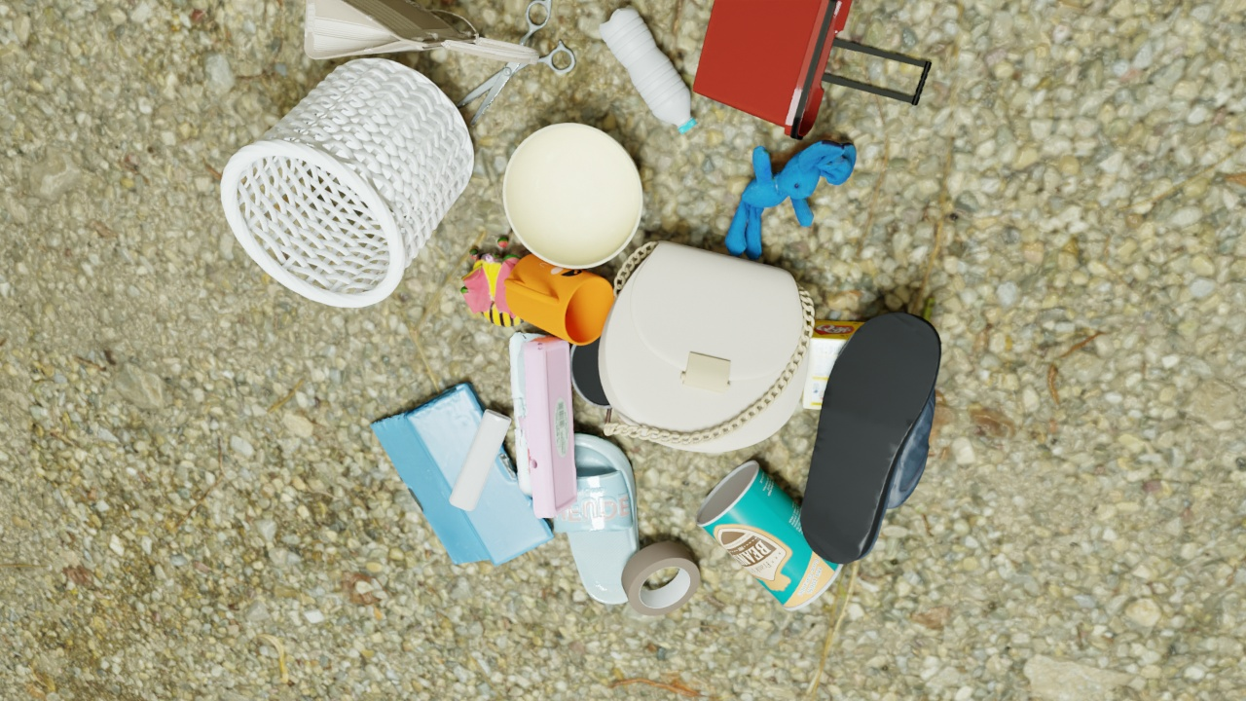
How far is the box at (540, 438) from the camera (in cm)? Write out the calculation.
Opposite edges: (539, 336), (549, 518)
True size ≈ 21.0 cm
Size in pixels = sqrt((549 - 539)^2 + (518 - 336)^2) = 182 px
Focal length ≈ 890 px
Distance = focal length * true size / size in pixels = 890 * 21.0 / 182 = 102.7 cm
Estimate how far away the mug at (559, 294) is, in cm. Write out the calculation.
Opposite edges: (505, 278), (607, 317)
True size ≈ 11.8 cm
Size in pixels = sqrt((607 - 505)^2 + (317 - 278)^2) = 109 px
Distance = focal length * true size / size in pixels = 890 * 11.8 / 109 = 96.3 cm
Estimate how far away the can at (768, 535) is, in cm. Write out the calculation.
Opposite edges: (717, 483), (825, 591)
True size ≈ 17.6 cm
Size in pixels = sqrt((825 - 717)^2 + (591 - 483)^2) = 153 px
Distance = focal length * true size / size in pixels = 890 * 17.6 / 153 = 102.4 cm
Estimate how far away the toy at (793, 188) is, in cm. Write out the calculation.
Opposite edges: (729, 251), (854, 146)
True size ≈ 16.7 cm
Size in pixels = sqrt((854 - 729)^2 + (251 - 146)^2) = 163 px
Distance = focal length * true size / size in pixels = 890 * 16.7 / 163 = 91.2 cm
